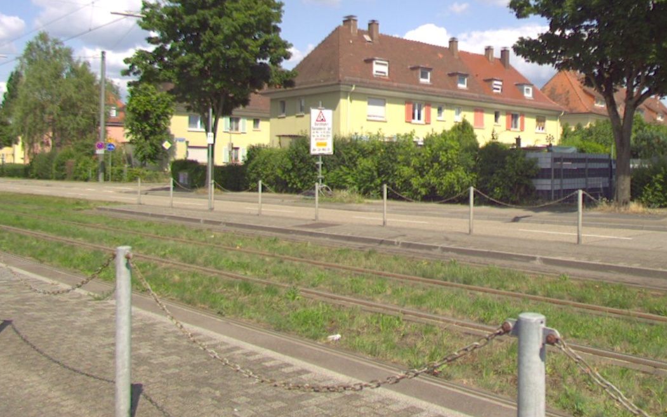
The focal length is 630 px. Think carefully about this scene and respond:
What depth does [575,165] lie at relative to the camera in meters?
24.2

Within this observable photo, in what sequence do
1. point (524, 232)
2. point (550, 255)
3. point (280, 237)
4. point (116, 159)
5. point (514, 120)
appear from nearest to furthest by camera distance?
point (550, 255), point (280, 237), point (524, 232), point (514, 120), point (116, 159)

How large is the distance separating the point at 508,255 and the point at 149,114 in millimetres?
47508

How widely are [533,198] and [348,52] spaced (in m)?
22.2

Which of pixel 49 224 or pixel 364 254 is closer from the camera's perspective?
pixel 364 254

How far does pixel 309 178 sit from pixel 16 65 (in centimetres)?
5452

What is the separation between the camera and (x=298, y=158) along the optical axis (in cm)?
3331

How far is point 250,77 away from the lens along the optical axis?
3446 centimetres

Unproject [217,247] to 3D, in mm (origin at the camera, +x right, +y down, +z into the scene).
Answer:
(-2244, 730, 13099)

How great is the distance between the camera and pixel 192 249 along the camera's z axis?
12.6m

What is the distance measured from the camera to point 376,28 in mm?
45012

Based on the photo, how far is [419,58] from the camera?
155 feet

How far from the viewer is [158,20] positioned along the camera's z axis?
35.1m

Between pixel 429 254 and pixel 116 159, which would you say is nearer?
pixel 429 254

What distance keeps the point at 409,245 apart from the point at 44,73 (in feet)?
226

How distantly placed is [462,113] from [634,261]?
3824 cm

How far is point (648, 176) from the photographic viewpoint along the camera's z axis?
21.5 m

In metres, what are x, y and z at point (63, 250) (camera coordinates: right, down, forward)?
(-5.05, 0.73, 12.95)

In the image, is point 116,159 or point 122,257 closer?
point 122,257

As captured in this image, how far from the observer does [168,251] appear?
12585 mm

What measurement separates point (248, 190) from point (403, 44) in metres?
18.2

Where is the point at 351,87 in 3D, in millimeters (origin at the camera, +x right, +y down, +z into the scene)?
(1139, -7312, 39030)

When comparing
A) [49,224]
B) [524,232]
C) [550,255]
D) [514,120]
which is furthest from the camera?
[514,120]
